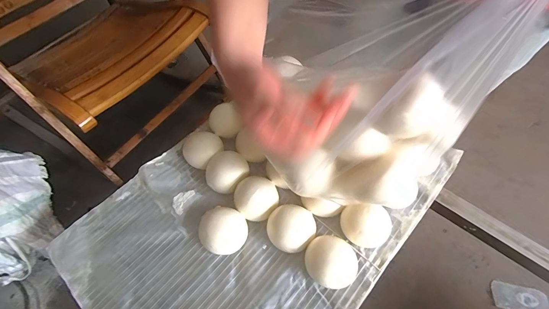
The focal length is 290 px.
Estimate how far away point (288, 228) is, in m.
0.513
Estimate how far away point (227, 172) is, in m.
0.571
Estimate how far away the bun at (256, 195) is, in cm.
56.8
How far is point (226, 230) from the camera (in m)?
0.521
